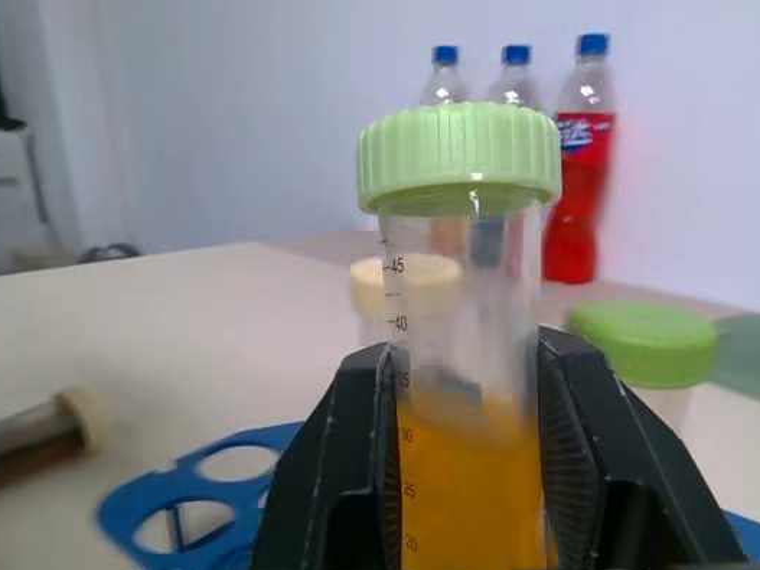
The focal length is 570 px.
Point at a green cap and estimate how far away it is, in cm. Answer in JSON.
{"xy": [479, 145], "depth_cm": 7.7}
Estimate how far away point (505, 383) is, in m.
0.09
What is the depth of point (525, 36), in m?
0.61
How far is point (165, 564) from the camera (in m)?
0.15
